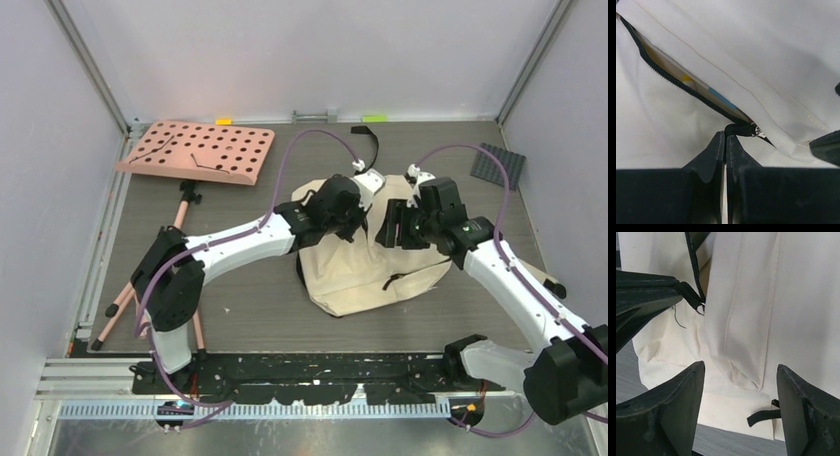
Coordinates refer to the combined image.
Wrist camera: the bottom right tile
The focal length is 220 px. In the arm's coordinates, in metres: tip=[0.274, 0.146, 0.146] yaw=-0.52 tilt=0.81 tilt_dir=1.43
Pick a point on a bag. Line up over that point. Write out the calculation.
Bag: pixel (745, 333)
Spot straight below the gripper: (757, 358)
Gap right in the image ≈ -0.009 m
Gap up in the image ≈ 0.021 m
Image right, in the arm's axes = (cos(yaw), sin(yaw)) = (cos(-0.52), sin(-0.52)) = (0.868, -0.497)
Image up, in the arm's axes = (-sin(yaw), cos(yaw)) = (0.497, 0.868)
Move = gap right × image right + gap up × image up = -0.009 × (0.868, -0.497) + 0.021 × (0.497, 0.868) = (0.003, 0.023) m
Goal = tip + move = (0.274, 0.146) + (0.003, 0.023) = (0.277, 0.169) m
Distance to move = √(0.003² + 0.023²) = 0.023 m
Lined up before the move (within 0.02 m)? 0.023 ≥ 0.02, so no
